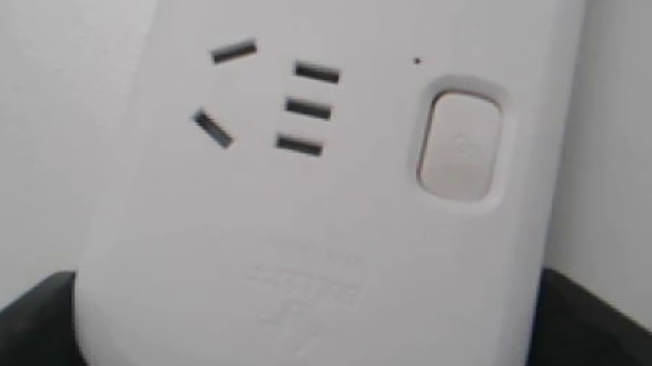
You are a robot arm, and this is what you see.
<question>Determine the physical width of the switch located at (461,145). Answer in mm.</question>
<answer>12 millimeters.</answer>
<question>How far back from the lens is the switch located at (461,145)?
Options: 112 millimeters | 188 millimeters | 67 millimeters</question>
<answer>112 millimeters</answer>
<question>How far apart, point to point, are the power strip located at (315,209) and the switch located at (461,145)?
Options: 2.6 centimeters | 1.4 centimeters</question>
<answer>2.6 centimeters</answer>
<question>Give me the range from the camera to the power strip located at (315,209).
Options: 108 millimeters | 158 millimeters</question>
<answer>108 millimeters</answer>
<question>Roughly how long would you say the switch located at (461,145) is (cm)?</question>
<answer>1.8 centimeters.</answer>
